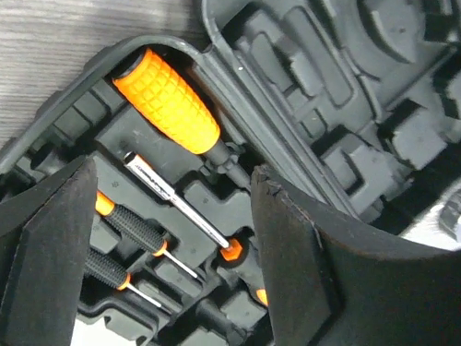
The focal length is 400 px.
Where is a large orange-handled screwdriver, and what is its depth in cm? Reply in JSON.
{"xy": [155, 88], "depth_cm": 18.5}
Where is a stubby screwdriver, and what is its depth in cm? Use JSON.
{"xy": [127, 221], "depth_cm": 21.7}
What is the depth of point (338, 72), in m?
0.248
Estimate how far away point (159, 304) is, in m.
0.255
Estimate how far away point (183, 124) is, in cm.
19.8
